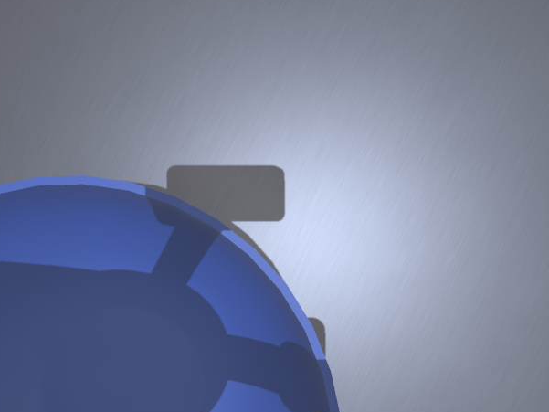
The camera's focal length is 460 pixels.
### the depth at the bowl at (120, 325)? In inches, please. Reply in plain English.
From where the picture was taken, the bowl at (120, 325) is about 8.3in away.

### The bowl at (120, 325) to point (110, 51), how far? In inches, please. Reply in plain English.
Taking depth into account, the bowl at (120, 325) and point (110, 51) are 5.2in apart.

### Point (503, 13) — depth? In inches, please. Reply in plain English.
From the viewpoint of this photo, point (503, 13) is 8.6in away.

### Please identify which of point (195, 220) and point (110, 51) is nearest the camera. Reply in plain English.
Depth-wise, of point (195, 220) and point (110, 51), the nearer is point (195, 220).

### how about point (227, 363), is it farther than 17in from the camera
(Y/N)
N.

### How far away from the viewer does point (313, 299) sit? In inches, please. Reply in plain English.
Point (313, 299) lies at roughly 8.5in from the camera.

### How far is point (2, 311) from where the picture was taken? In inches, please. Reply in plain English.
From the lens, point (2, 311) is about 7.9in away.

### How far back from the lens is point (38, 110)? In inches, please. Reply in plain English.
Looking through the camera, point (38, 110) is about 8.6in away.

